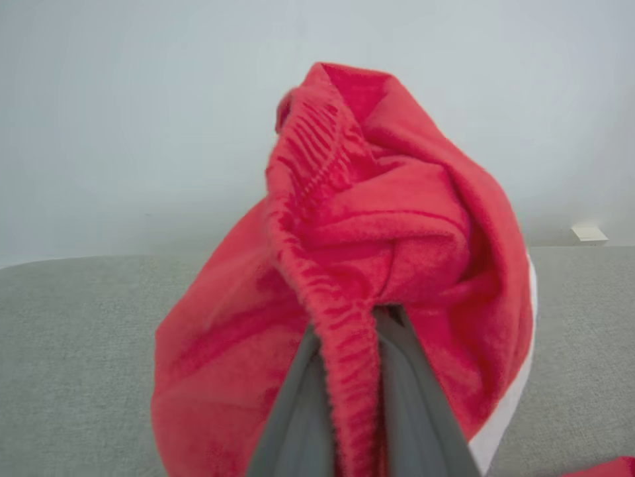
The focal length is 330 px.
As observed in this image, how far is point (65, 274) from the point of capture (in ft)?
0.969

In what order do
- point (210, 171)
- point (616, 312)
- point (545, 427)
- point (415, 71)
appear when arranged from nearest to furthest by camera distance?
1. point (545, 427)
2. point (616, 312)
3. point (415, 71)
4. point (210, 171)

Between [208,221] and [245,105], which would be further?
[208,221]

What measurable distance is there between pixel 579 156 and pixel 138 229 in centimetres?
76.2

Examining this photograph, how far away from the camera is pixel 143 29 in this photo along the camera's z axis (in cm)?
33.9

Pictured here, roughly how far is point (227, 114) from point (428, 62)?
26.0cm

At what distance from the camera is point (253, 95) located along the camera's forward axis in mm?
399

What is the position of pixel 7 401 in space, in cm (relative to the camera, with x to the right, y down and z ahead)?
(-19.9, 10.5, 21.6)

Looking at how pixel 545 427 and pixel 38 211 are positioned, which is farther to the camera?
pixel 38 211

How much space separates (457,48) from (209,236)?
1.544 feet

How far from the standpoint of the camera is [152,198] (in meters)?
0.507

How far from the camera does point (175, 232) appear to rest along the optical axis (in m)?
0.565

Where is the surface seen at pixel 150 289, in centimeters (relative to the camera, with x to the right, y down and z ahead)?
(-13.9, 4.2, 28.5)

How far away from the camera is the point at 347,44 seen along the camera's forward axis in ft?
1.189

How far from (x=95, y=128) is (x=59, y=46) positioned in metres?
0.098

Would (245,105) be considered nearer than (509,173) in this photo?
Yes

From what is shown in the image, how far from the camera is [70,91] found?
0.380 meters

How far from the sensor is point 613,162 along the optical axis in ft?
1.734

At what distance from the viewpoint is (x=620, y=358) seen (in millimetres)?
252

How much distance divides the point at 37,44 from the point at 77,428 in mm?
375

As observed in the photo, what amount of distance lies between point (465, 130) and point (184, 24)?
385 millimetres

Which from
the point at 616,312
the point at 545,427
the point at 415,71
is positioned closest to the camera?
the point at 545,427

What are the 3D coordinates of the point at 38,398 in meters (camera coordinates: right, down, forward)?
(-0.179, 0.103, 0.218)
